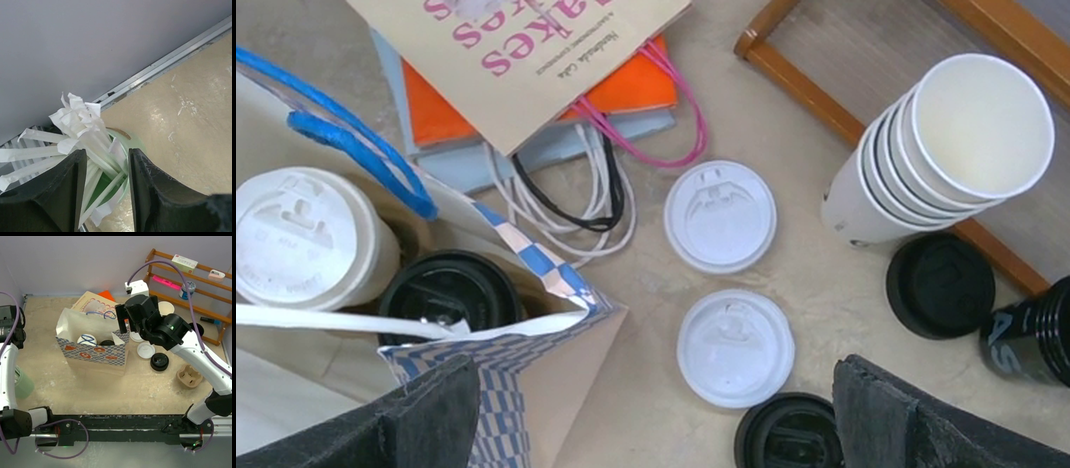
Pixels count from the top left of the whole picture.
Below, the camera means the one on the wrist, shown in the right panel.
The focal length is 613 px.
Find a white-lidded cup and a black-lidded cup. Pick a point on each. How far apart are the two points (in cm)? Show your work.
White-lidded cup: at (305, 237), depth ≈ 35.0 cm
Black-lidded cup: at (448, 292), depth ≈ 36.4 cm
Difference in the image plane ≈ 8.5 cm
Depth difference = 36.4 - 35.0 = 1.4 cm
Total distance = sqrt(difference in the image plane^2 + depth difference^2) = sqrt(8.5^2 + 1.4^2) = 8.6 cm
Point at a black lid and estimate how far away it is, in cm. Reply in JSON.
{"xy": [792, 450], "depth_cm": 44.7}
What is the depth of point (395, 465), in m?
0.102
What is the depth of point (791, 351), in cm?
47.8
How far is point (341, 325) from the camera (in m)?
0.316
